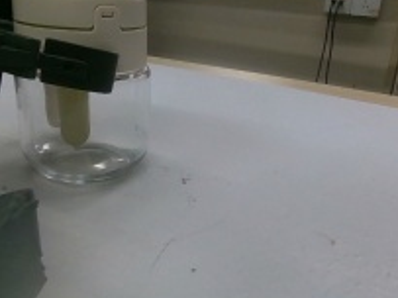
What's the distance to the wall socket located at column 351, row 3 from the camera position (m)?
1.405
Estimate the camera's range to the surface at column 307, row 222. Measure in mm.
240
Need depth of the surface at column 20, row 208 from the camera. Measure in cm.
7.9
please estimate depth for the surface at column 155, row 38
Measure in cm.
174.2
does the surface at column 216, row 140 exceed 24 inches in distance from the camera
No.
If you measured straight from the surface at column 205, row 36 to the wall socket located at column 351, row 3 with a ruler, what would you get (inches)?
21.0
